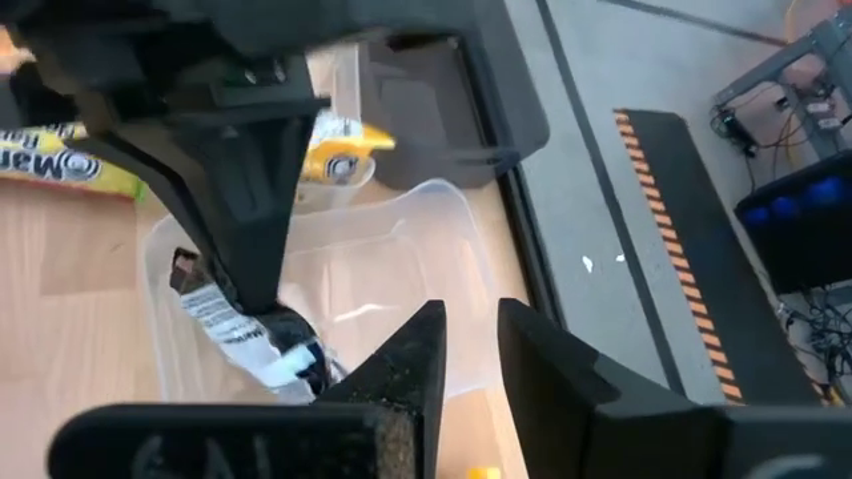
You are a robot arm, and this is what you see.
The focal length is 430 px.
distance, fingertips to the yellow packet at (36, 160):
11.3 inches
